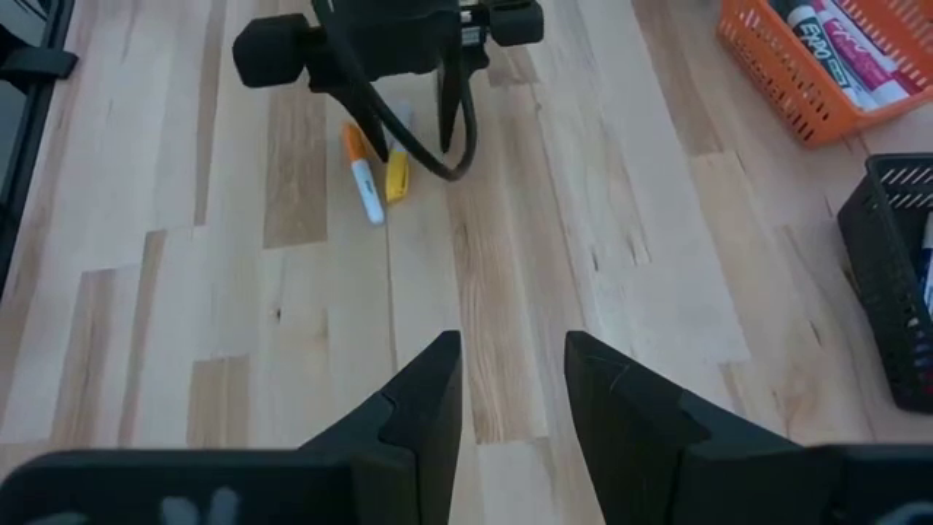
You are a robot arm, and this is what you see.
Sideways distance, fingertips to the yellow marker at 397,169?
left 62 mm
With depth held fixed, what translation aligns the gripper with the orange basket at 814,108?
right 221 mm, up 43 mm
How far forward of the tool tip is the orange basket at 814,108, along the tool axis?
236 mm
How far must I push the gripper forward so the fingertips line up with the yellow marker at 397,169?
247 mm
